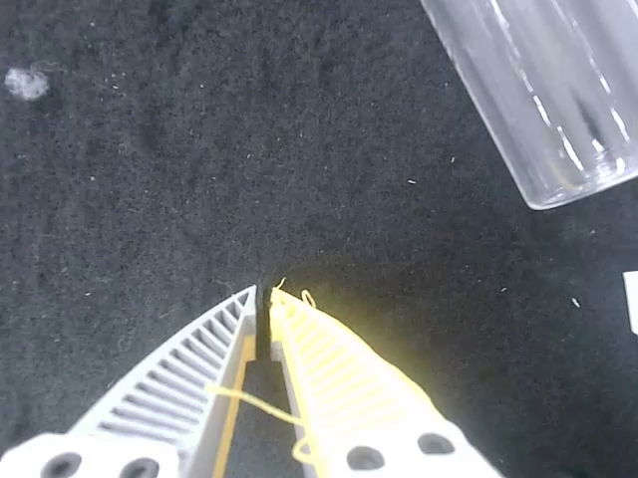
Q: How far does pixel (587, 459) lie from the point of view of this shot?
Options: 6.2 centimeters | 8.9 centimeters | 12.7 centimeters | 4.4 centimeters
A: 12.7 centimeters
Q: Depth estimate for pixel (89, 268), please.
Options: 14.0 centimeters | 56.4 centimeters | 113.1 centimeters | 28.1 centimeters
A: 14.0 centimeters
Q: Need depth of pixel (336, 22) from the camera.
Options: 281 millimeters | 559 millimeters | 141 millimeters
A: 141 millimeters
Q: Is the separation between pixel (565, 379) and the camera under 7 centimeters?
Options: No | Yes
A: No
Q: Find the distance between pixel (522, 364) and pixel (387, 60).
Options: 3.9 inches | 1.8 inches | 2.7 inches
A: 3.9 inches
